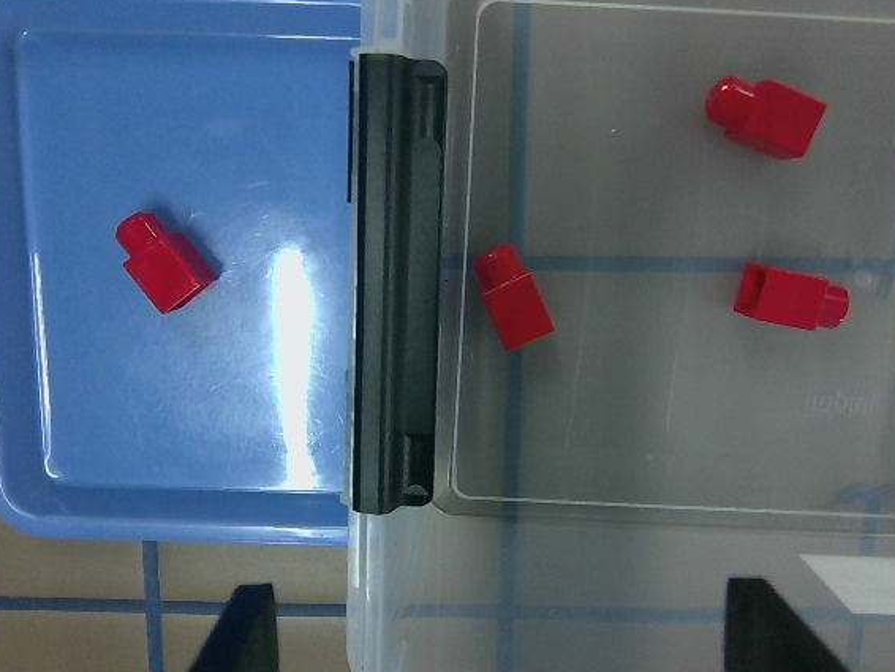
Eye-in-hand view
Distance the end effector must still advance to come level with the blue tray at pixel (113, 97)?
Options: 0.700 metres | 0.454 metres | 0.295 metres
Answer: 0.295 metres
What's the sideways correction so the jaws line up with the blue tray at pixel (113, 97)?
Options: right: 0.209 metres | left: 0.209 metres
Answer: left: 0.209 metres
